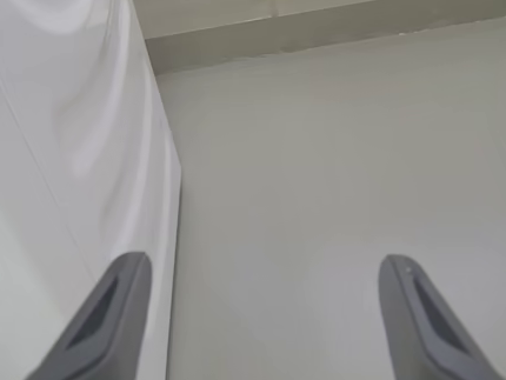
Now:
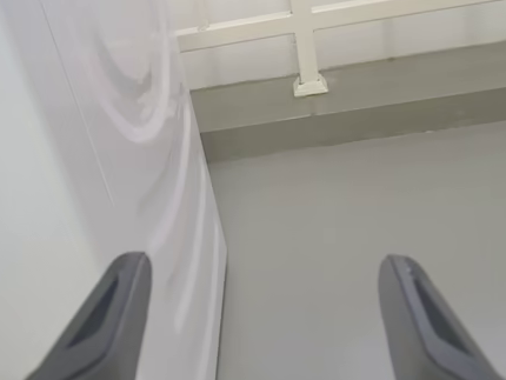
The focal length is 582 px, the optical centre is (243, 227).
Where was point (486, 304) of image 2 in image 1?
[467, 221]
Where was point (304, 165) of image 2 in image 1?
[265, 75]
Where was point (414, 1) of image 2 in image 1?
out of view
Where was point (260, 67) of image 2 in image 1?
out of view
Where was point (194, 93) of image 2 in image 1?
out of view
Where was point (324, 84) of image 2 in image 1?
out of view
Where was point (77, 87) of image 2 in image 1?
out of view
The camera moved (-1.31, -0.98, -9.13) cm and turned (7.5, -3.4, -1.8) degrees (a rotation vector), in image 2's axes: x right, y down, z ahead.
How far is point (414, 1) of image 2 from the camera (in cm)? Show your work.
Match in image 1: out of view, so can't triangulate
Estimated depth ~ 115.4 cm
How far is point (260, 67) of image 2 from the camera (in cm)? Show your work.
Match in image 1: out of view, so can't triangulate
Estimated depth ~ 130.2 cm
